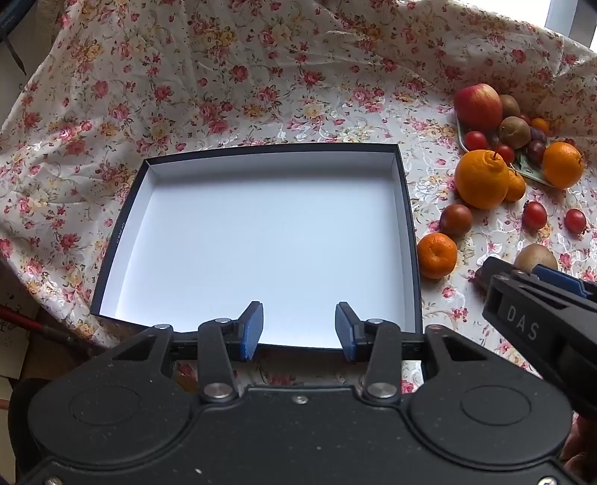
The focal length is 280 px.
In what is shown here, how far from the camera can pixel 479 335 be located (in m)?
0.220

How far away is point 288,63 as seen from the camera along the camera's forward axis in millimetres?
354

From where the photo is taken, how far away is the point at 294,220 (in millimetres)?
300

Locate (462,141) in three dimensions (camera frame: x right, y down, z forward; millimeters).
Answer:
(226, -143, 326)

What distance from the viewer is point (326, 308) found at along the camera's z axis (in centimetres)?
25.3

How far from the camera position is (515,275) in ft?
0.346

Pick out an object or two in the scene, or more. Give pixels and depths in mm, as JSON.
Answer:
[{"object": "box", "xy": [123, 220], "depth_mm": 292}]

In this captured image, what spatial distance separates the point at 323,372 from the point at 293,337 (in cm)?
4.3

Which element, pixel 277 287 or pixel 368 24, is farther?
pixel 368 24

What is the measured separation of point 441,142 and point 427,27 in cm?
20.2

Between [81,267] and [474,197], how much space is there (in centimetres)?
52.4

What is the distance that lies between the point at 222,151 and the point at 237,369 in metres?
0.246

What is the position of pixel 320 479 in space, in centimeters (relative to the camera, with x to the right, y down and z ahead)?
(0.3, 4.2, 3.6)

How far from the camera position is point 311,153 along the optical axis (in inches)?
12.09

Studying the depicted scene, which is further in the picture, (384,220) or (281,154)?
(281,154)

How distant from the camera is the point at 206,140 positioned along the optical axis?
387mm

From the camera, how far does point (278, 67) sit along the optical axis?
0.355 metres

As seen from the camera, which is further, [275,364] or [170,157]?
[170,157]
